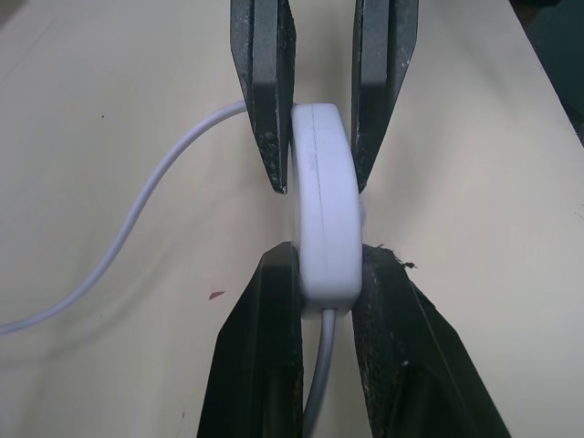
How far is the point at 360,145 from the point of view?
9.4cm

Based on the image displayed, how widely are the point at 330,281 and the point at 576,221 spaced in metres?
0.135

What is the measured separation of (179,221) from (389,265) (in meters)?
0.132

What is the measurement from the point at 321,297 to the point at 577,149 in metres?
0.168

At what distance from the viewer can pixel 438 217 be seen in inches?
6.20

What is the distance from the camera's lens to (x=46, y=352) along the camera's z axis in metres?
0.153

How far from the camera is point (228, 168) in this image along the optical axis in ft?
0.640

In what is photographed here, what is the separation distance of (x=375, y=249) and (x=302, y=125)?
0.035 metres

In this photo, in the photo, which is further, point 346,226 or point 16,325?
point 16,325

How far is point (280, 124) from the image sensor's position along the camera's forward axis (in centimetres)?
9.4

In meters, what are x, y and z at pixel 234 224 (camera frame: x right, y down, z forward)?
(-0.028, 0.002, 0.175)

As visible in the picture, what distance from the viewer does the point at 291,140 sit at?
0.314 feet

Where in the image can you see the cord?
[136, 213]

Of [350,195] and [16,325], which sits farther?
[16,325]

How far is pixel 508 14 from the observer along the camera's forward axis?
0.233m

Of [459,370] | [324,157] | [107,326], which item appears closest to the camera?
[459,370]

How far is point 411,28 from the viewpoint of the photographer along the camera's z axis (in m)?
0.091

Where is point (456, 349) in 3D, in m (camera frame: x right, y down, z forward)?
(0.029, 0.023, 0.064)
